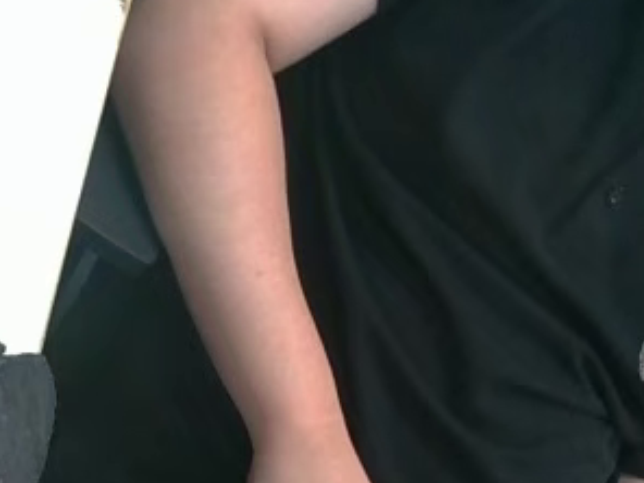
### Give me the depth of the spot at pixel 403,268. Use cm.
Depth: 53.2 cm.

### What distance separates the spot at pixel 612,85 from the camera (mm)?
Depth: 522 mm.

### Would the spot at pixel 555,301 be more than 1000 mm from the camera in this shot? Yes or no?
No

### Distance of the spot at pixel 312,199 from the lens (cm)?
Looks like 54.0 cm.

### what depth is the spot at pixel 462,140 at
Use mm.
It's about 517 mm away.

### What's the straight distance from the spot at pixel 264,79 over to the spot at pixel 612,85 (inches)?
About 8.1 in.

